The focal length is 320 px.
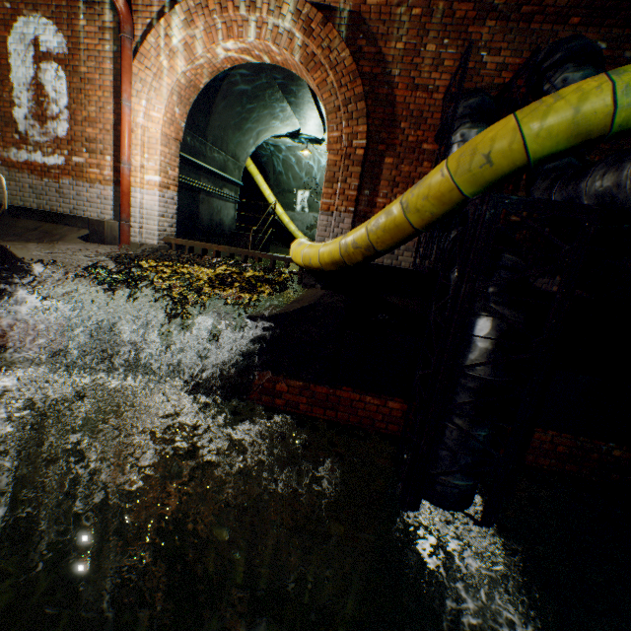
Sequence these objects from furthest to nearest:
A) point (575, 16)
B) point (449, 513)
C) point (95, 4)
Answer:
point (95, 4)
point (575, 16)
point (449, 513)

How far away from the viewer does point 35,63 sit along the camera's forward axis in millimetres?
5938

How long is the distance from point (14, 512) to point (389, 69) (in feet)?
31.4

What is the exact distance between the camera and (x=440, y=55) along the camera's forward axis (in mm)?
4875

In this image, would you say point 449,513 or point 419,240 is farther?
point 419,240

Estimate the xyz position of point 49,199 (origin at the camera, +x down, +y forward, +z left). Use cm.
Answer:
(-238, 648, 545)

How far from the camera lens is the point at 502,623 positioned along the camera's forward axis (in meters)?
4.21

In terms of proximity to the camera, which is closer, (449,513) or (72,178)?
(449,513)

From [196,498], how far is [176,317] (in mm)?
2806

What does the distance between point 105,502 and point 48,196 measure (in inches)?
236

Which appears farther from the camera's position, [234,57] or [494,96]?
[234,57]

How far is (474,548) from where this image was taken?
9.11 feet

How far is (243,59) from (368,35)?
2.39 m

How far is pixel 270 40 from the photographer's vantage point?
5.24 metres

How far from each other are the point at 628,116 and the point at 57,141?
27.8 ft

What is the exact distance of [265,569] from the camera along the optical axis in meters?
4.68

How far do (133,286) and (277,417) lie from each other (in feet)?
9.82

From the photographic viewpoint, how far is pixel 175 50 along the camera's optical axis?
18.0ft

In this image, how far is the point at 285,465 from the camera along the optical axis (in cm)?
425

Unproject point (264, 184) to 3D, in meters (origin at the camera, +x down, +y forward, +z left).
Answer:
(-5.97, 14.43, 2.32)

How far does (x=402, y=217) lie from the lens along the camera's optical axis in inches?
116

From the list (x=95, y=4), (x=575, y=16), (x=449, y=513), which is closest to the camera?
(x=449, y=513)

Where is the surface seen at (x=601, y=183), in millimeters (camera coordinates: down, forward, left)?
(-1099, 2635, -2392)
